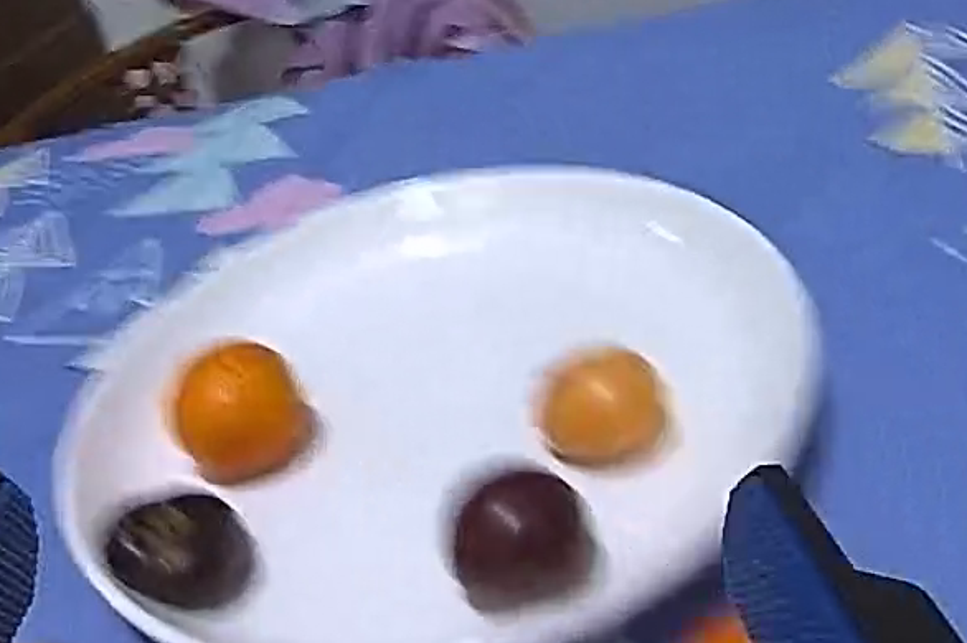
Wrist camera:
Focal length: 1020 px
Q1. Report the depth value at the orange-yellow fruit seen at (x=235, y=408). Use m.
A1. 0.332 m.

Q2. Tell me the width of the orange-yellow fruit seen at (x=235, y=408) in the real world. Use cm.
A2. 4.5 cm.

